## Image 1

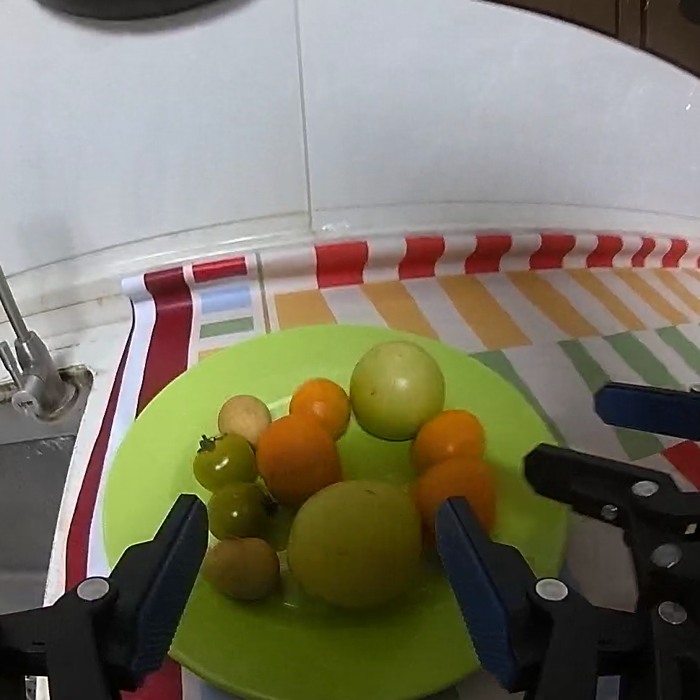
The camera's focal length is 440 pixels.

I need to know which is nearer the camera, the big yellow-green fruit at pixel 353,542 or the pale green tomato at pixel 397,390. the big yellow-green fruit
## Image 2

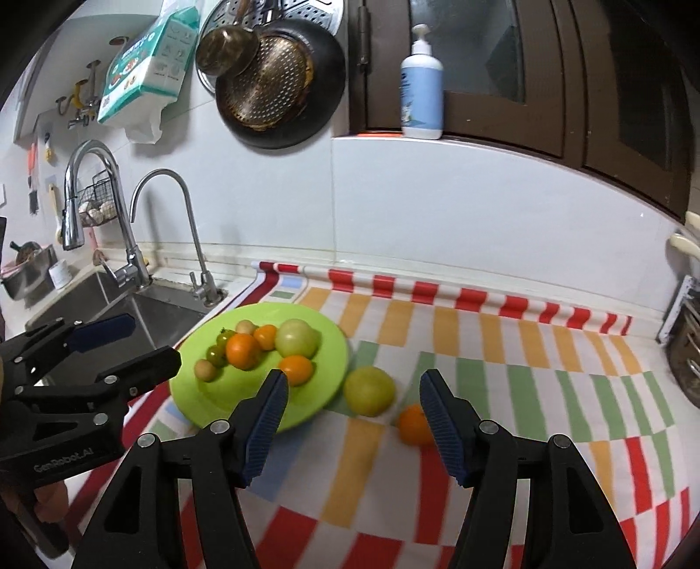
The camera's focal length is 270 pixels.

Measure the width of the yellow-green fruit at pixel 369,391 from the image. about 4.9 cm
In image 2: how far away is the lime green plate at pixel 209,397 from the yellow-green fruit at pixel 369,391 about 17.7 cm
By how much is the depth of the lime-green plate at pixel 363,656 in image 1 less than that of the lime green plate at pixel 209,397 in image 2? 11.6 cm
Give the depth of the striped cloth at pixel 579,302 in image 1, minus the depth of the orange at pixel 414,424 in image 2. 12.6 cm
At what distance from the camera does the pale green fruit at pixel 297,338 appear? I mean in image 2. about 29.5 cm
